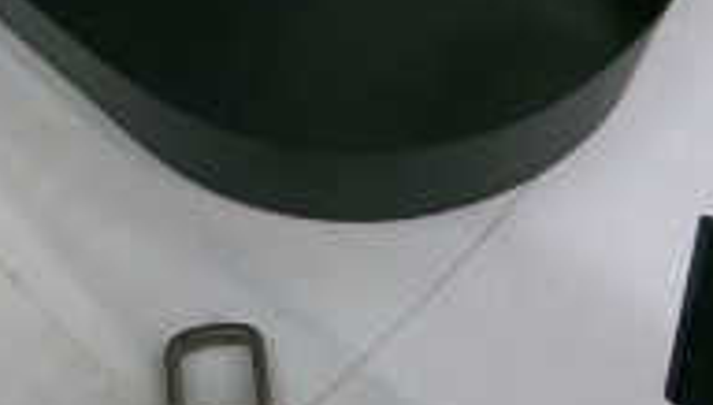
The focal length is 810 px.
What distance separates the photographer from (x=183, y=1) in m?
0.219

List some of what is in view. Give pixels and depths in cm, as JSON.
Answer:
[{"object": "black tray", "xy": [380, 154], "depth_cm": 16.4}]

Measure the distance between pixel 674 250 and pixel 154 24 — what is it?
5.44 inches

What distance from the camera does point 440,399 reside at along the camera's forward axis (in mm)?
170

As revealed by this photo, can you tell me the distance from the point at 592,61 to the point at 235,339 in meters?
0.112

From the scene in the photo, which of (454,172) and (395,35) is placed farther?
(395,35)

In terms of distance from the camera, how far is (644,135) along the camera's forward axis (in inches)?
8.10

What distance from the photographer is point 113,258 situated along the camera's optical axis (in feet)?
0.594

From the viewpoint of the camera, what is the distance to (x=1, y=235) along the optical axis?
0.182m

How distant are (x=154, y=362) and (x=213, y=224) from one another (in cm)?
3.6

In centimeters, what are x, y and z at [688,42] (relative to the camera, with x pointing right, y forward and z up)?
(8.1, 22.0, 4.0)

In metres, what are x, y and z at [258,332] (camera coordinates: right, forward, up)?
(-0.021, 0.169, -0.028)

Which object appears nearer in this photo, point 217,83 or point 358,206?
point 358,206

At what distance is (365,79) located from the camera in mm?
207

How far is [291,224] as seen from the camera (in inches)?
7.41

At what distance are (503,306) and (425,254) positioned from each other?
0.065ft

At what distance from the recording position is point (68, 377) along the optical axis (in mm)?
166
